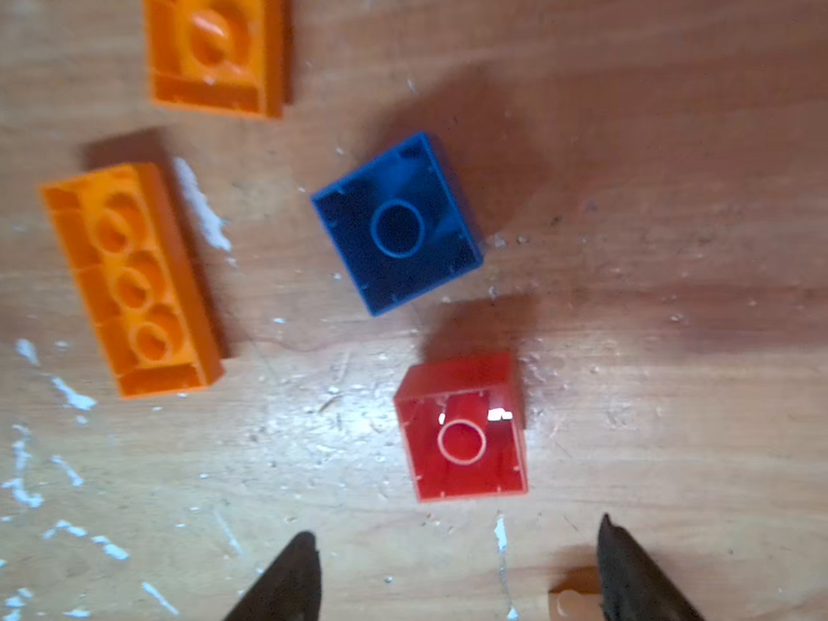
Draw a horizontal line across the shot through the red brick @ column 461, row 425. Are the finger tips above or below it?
below
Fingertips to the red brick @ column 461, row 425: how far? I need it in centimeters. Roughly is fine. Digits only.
4
